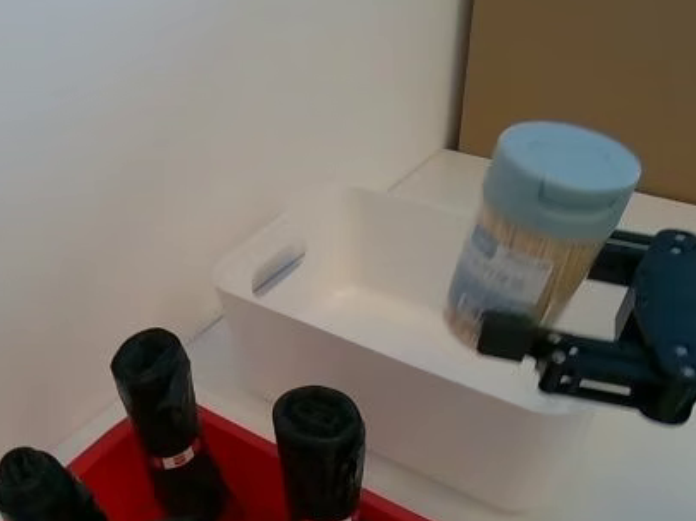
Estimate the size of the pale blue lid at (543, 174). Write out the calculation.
True size ≈ 4.8 cm
Endpoints: (492, 157), (627, 202)
Apparent size = √((627 - 492)² + (202 - 157)²) = 142 px
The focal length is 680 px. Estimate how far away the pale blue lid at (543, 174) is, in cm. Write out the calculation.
Depth = focal length · true size / apparent size = 680 · 4.8 / 142 = 23.0 cm
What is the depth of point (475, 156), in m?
0.924
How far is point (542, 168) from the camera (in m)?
0.231
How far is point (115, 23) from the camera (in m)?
0.466
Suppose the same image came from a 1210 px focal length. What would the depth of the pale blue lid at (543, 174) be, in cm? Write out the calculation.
Depth = focal length · true size / apparent size = 1210 · 4.8 / 142 = 40.9 cm
